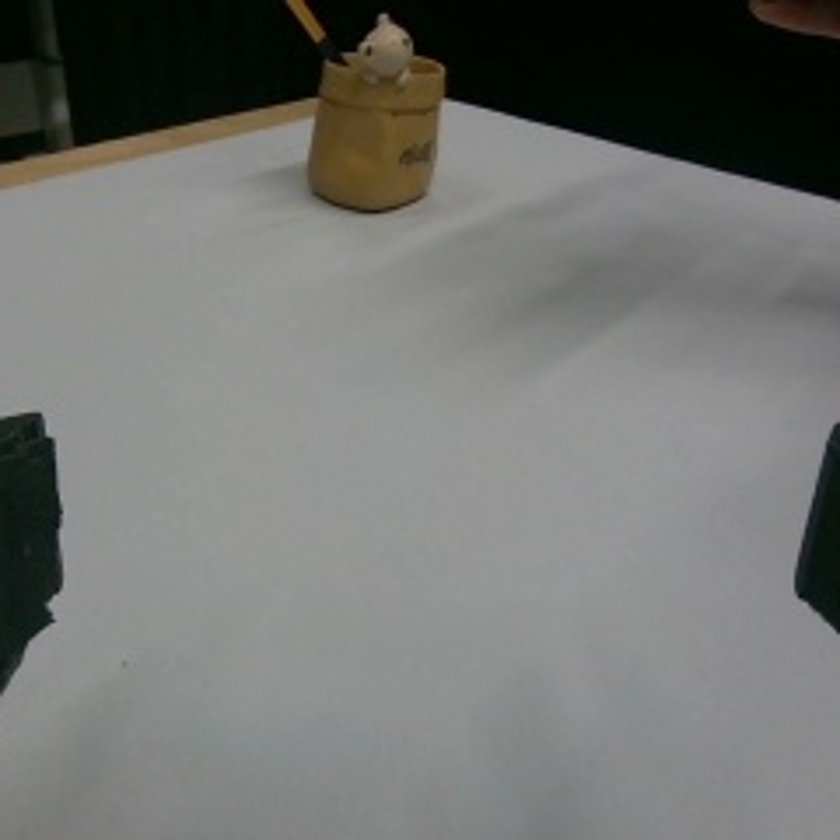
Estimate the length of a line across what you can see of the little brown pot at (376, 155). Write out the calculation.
Physical size: about 7.0 cm
Edge pixels: (376, 82), (376, 208)
Size in the image = 208 - 82 = 126 px
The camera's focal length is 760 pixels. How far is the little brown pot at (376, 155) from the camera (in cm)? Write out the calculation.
Distance = focal length * physical size / size in the image = 760 * 7.0 / 126 = 42.2 cm
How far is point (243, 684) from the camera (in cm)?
19.4
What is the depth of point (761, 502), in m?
0.27
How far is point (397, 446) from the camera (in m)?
0.28
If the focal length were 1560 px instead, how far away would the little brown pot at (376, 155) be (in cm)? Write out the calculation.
Distance = focal length * physical size / size in the image = 1560 * 7.0 / 126 = 86.7 cm
